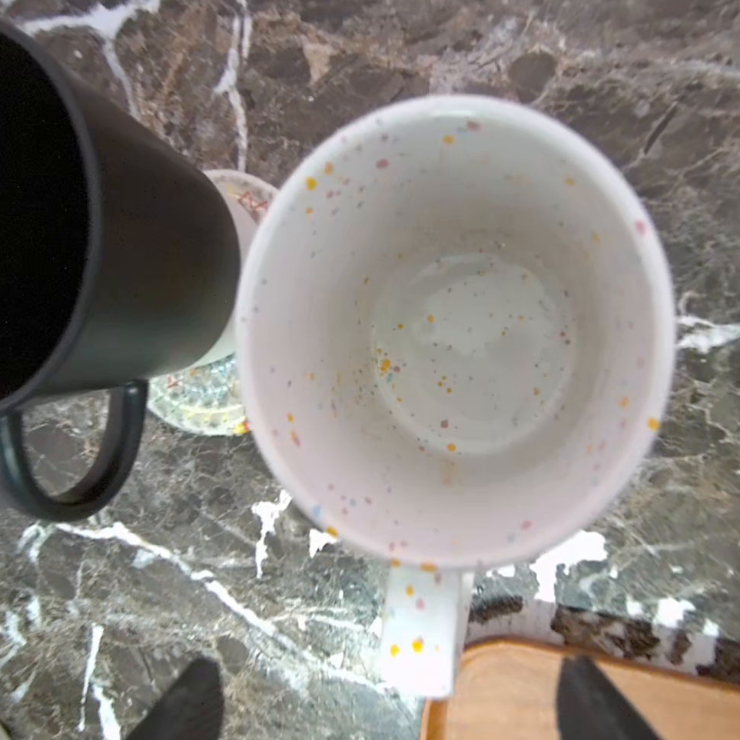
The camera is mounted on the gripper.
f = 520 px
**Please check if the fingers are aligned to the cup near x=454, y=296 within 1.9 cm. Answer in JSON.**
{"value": false}

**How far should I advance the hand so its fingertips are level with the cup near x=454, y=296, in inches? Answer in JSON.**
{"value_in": 5.0}

